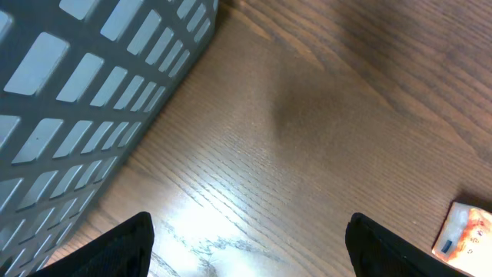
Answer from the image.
Prompt: Which way is the grey basket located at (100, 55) from the fingertips, left or right, and how far?
Response: Left by 0.07 meters.

Prompt: How far to go forward till I'm level with the grey basket?
Response: ~0.05 meters.

Prompt: Robot, how far forward along the gripper's pointing direction is the packet from your fingertips?
Response: ~0.08 meters.

Prompt: Work out how far left or right the packet is from the claw.
Response: Right by 0.19 meters.

